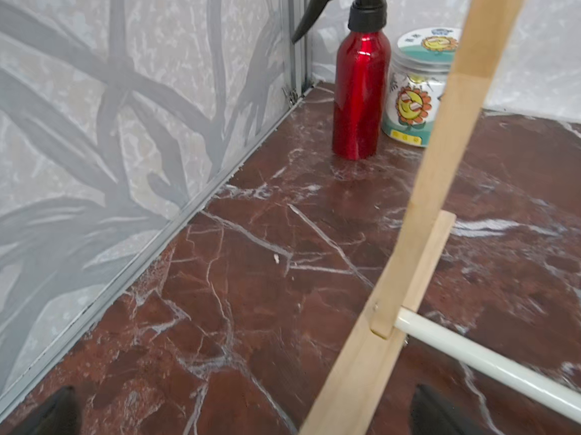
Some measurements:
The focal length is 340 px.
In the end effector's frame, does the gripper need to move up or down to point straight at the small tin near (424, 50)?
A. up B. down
A
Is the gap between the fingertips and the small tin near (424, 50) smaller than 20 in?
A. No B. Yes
B
